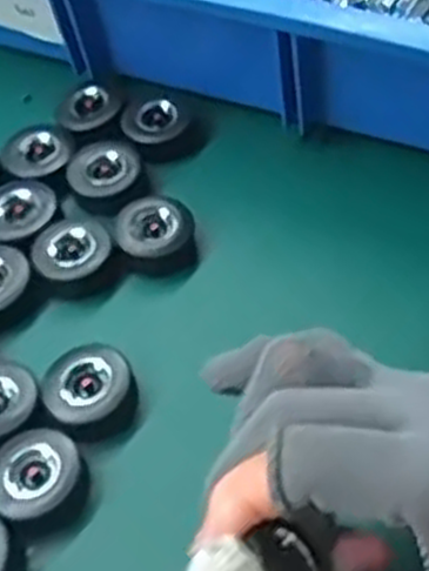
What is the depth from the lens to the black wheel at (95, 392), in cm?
40.8
